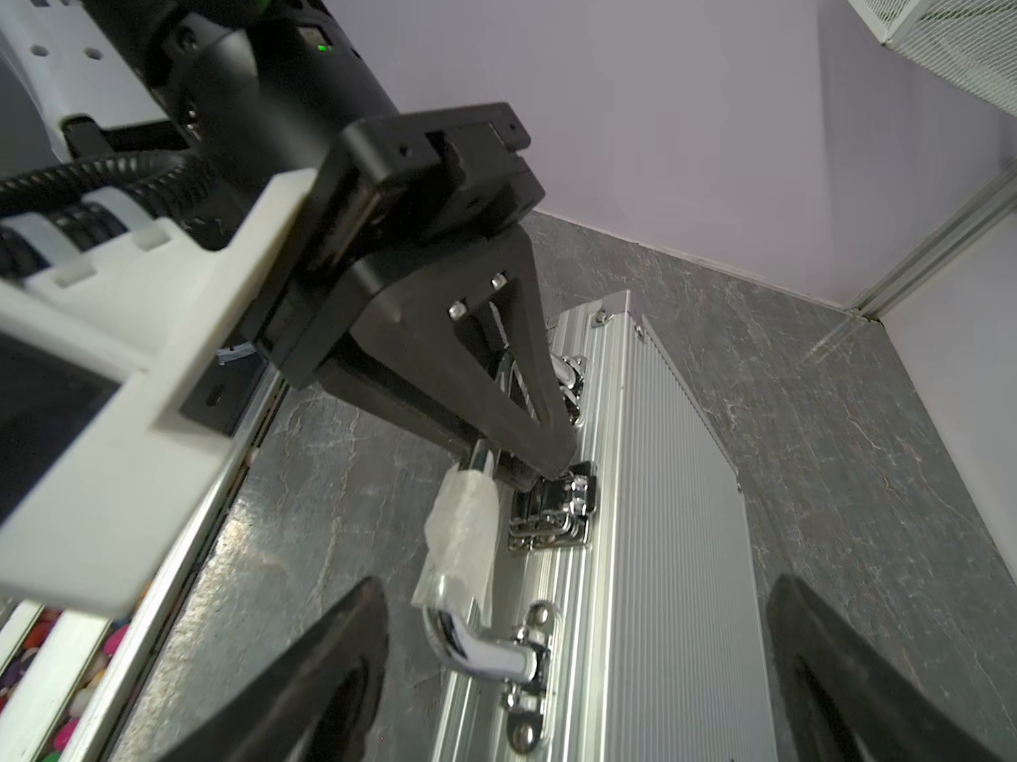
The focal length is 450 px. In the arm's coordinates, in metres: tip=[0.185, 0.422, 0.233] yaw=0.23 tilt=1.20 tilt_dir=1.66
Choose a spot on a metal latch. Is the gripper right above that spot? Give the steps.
Metal latch: at (551, 513)
Where the gripper would land: (519, 647)
Error right in the picture ~ 0.008 m
Error up in the picture ~ 0.038 m
Picture right, in the arm's axes = (cos(yaw), sin(yaw)) = (cos(0.23), sin(0.23)) = (0.974, 0.228)
Picture up, in the arm's axes = (-sin(yaw), cos(yaw)) = (-0.228, 0.974)
Move = error right * picture right + error up * picture up = 0.008 * (0.974, 0.228) + 0.038 * (-0.228, 0.974) = (-0.001, 0.039) m
New position = tip + move = (0.185, 0.422) + (-0.001, 0.039) = (0.184, 0.461) m
Distance to move = sqrt((-0.001)**2 + 0.039**2) = 0.039 m
Lined up (within 0.02 m)? 0.039 >= 0.02, so no
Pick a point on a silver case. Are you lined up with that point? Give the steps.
Silver case: at (658, 666)
Where the gripper would land: (519, 647)
Error right in the picture ~ 0.051 m
Error up in the picture ~ 0.000 m
Picture right, in the arm's axes = (cos(yaw), sin(yaw)) = (cos(0.23), sin(0.23)) = (0.974, 0.228)
Picture up, in the arm's axes = (-sin(yaw), cos(yaw)) = (-0.228, 0.974)
Move = error right * picture right + error up * picture up = 0.051 * (0.974, 0.228) + 0.000 * (-0.228, 0.974) = (0.050, 0.012) m
New position = tip + move = (0.185, 0.422) + (0.050, 0.012) = (0.235, 0.434) m
Distance to move = sqrt(0.050**2 + 0.012**2) = 0.051 m
Lined up (within 0.02 m)? 0.051 >= 0.02, so no
